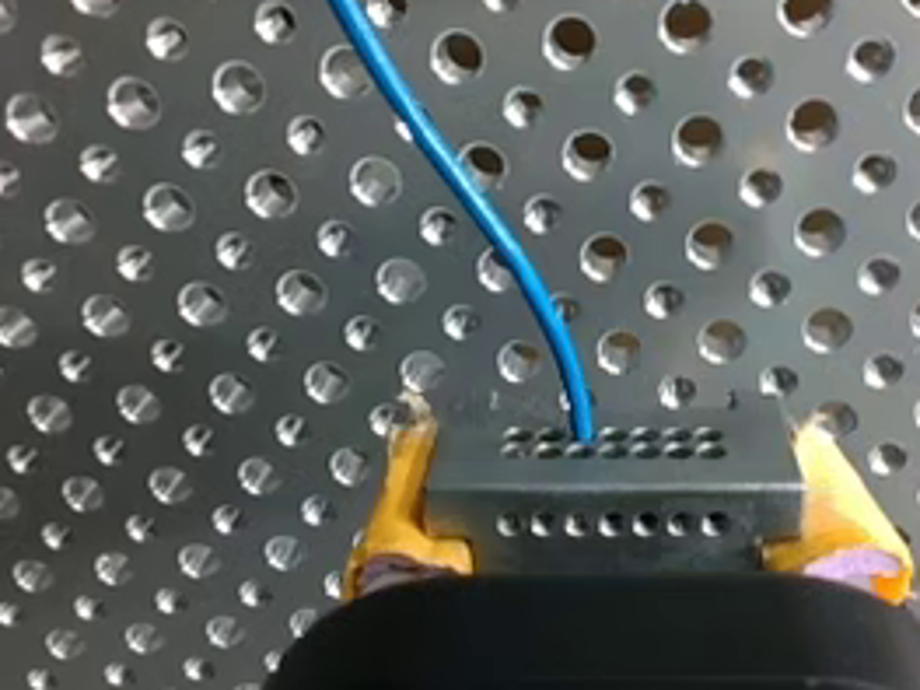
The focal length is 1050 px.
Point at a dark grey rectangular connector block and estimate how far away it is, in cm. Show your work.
Location: (659, 499)
Edge pixels: (427, 494), (798, 485)
Apparent size = sqrt((798 - 427)^2 + (494 - 485)^2) = 371 px
Actual size ≈ 4.3 cm
Distance from the camera = focal length * actual size / apparent size = 1050 * 4.3 / 371 = 12.2 cm
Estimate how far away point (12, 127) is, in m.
0.20
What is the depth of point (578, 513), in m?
0.12
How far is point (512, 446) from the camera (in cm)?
13.1
